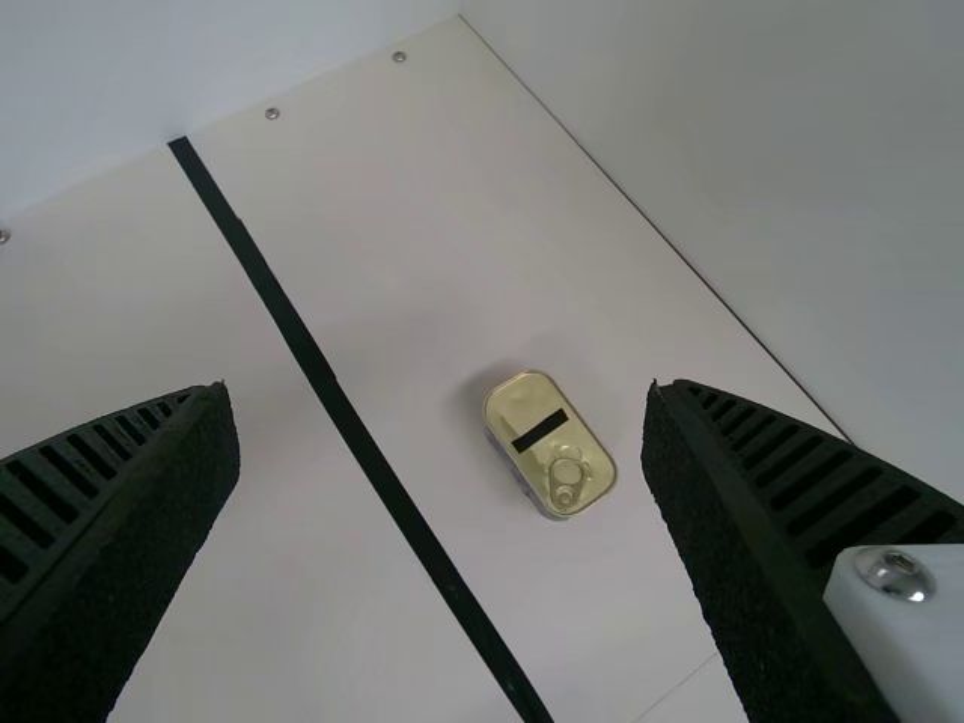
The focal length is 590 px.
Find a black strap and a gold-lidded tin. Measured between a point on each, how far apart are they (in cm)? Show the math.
Black strap: at (312, 362), depth ≈ 46.7 cm
Gold-lidded tin: at (564, 470), depth ≈ 39.3 cm
Difference across the image ≈ 20.1 cm
Depth difference = 46.7 − 39.3 = 7.4 cm
Straight-line distance = √(difference across the image² + depth difference²) = √(20.1² + 7.4²) = 21.4 cm
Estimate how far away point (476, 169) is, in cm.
54.4
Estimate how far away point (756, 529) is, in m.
0.074
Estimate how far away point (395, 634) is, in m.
0.393
